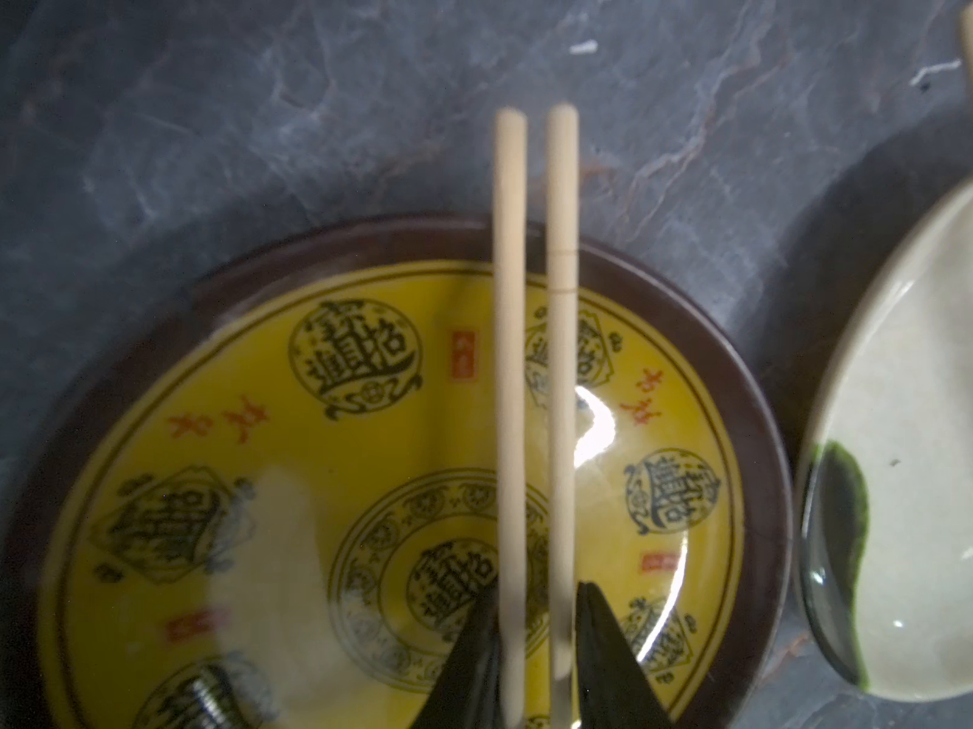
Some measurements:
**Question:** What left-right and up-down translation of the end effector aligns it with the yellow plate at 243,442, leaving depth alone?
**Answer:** 5.3 centimeters left and 4.4 centimeters up.

